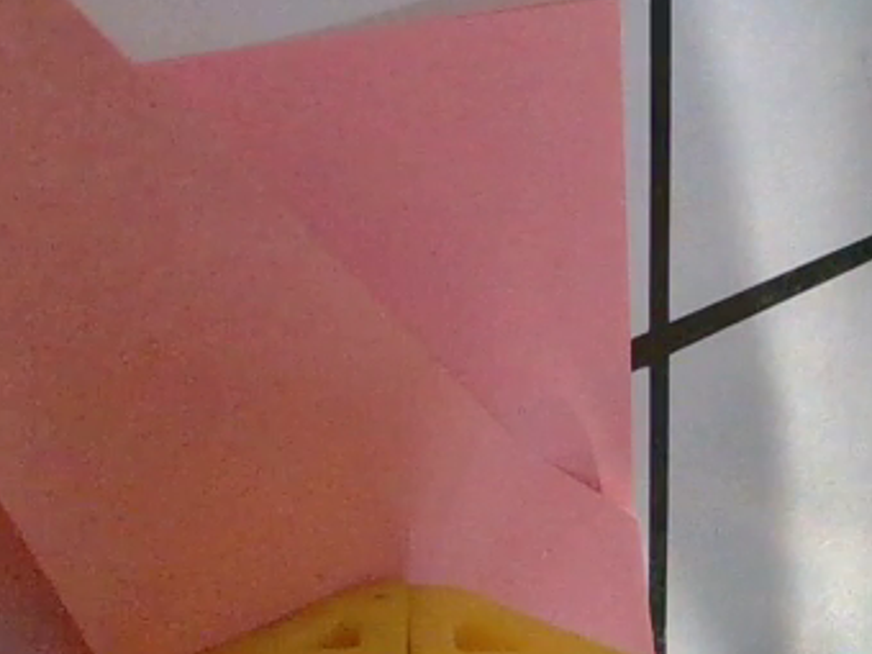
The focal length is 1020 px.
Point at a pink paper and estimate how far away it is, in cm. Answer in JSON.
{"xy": [216, 442], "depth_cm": 7.9}
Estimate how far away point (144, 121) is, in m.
0.07
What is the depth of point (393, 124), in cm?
8.6
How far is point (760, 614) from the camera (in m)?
0.15
